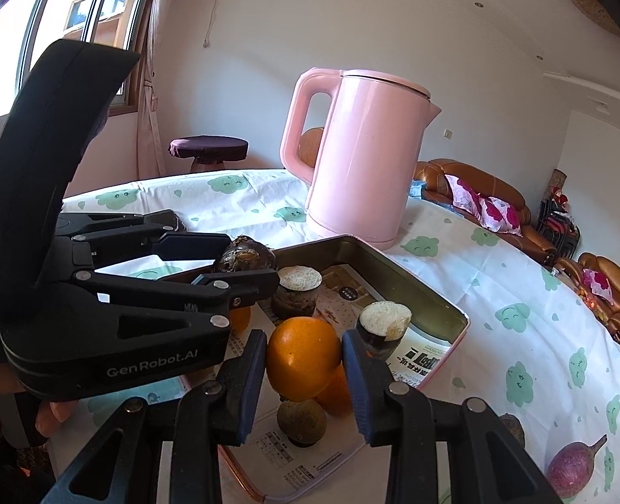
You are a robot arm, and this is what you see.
Q: How much distance separates the camera from the surface at (182, 267)?
A: 9.3 inches
Q: Given the surface at (300, 54) and the surface at (289, 237), return the one farther from the camera.
A: The surface at (300, 54)
Q: What's the distance to the surface at (336, 402) from the camera position?
A: 5.2 inches
Q: The surface at (174, 91): how much farther than the surface at (418, 204)?
A: 53.8 inches
Q: Could you estimate how far the surface at (399, 261) is from the camera?
A: 13.2 inches
Q: Estimate, in the real 3D scene, the distance from the surface at (300, 54) to the surface at (182, 267).
A: 93.4 inches
